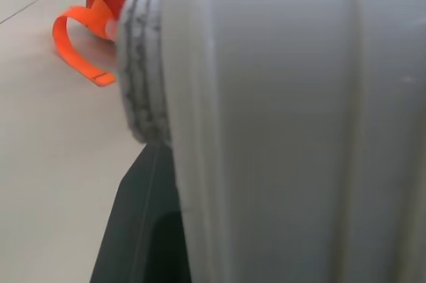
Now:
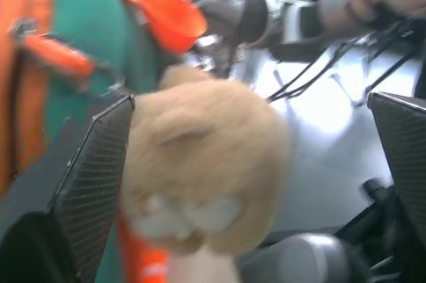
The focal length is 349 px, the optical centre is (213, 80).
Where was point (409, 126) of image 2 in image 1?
on the gripper
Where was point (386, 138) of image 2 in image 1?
on the gripper
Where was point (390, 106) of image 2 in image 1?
on the gripper
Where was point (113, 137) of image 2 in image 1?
on the gripper
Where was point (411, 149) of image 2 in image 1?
on the gripper
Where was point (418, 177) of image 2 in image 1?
on the gripper
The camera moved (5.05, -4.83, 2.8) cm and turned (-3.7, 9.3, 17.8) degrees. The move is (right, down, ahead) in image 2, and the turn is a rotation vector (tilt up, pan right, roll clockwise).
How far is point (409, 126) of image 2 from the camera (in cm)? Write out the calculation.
In image 1: it moves with the camera, so can't triangulate
Estimated depth: about 8.7 cm
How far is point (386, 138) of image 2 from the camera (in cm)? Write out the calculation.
In image 1: it moves with the camera, so can't triangulate
Estimated depth: about 10.0 cm
